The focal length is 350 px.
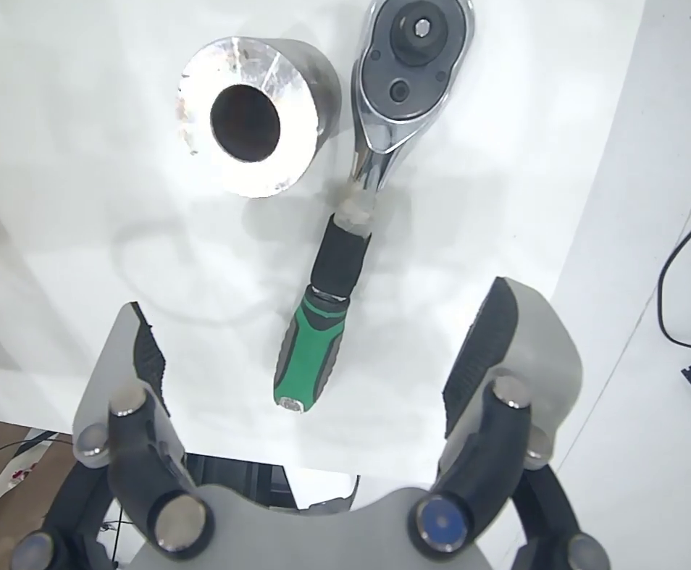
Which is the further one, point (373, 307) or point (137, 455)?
point (373, 307)

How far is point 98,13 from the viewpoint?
0.388 feet

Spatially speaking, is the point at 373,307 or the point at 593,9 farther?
the point at 373,307

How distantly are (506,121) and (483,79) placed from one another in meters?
0.018

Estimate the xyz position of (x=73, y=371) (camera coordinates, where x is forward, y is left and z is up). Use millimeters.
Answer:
(252, 204, -67)

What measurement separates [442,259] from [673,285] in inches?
34.80

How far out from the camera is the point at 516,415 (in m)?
0.074

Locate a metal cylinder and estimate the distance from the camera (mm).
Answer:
[250,114], 92 mm

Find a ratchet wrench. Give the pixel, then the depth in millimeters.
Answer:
[374, 141], 112 millimeters

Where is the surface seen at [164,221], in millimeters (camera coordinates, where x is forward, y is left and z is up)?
(170, 92, 29)

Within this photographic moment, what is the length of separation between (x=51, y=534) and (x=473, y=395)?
0.303ft

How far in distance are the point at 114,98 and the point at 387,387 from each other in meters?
0.205

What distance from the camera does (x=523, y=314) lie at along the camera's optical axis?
0.291 feet

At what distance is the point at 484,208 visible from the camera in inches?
5.89

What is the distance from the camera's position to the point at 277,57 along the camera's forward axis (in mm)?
80

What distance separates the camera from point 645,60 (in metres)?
0.553

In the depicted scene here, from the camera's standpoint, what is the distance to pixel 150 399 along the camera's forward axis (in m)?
0.079

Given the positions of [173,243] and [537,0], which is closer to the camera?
[537,0]

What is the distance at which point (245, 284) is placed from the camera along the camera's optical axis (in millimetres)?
188
